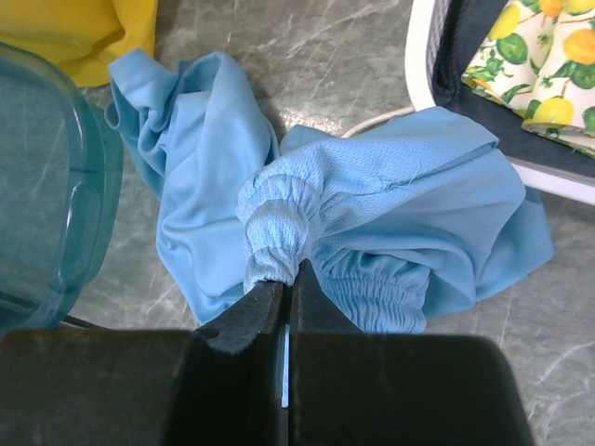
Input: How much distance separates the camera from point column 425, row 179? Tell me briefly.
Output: Depth: 15cm.
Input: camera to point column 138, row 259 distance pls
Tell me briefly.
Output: Depth: 37cm.
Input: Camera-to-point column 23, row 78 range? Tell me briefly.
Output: 38cm, roughly.
